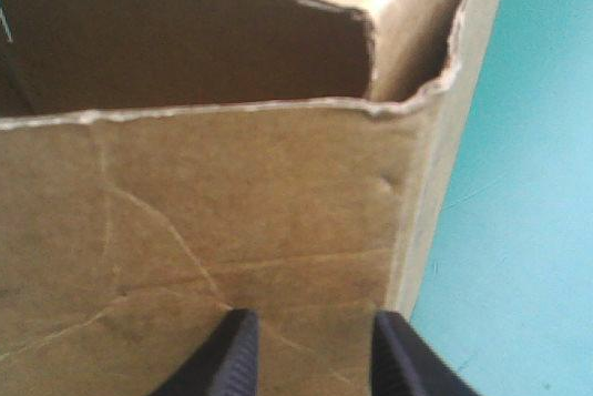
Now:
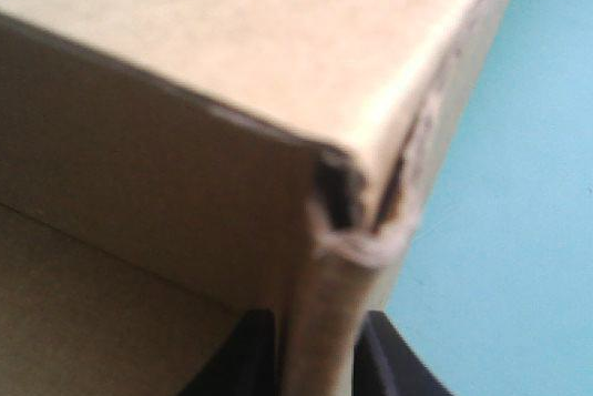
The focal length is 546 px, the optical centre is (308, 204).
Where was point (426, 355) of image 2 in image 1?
[477, 283]
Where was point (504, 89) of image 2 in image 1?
[564, 53]
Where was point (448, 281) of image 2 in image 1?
[500, 223]
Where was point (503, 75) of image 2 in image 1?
[563, 41]
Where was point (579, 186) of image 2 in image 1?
out of view
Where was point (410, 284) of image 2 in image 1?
[465, 225]
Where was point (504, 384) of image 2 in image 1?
[548, 307]
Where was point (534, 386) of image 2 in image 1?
[576, 310]
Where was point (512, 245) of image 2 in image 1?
[563, 192]
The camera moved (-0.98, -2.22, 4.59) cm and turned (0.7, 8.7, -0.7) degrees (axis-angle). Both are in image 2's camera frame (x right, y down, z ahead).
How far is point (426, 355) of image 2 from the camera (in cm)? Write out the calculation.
In image 1: (477, 283)
Lens distortion: small
With the camera's turn undone = (477, 283) rotated by (-0.7, -8.7, 0.7) degrees = (389, 289)
Disparity in y = 289 - 355 = -66 px
Pixels from centre = 289 - 204 = 85 px
Depth = (focal length × move down - pixels from centre × move ahead) / disparity = (546 × (-2.22) - 85 × 4.59) / (-66) = (-1212.12 - 390.15) / (-66) = -1602.27 / (-66) = 24.3 cm
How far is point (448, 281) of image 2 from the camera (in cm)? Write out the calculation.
In image 1: (500, 223)
Lens distortion: small
With the camera's turn undone = (500, 223) rotated by (-0.7, -8.7, 0.7) degrees = (411, 231)
Disparity in y = 231 - 281 = -50 px
Pixels from centre = 231 - 204 = 27 px
Depth = (focal length × move down - pixels from centre × move ahead) / disparity = (546 × (-2.22) - 27 × 4.59) / (-50) = (-1212.12 - 123.93) / (-50) = -1336.05 / (-50) = 26.7 cm
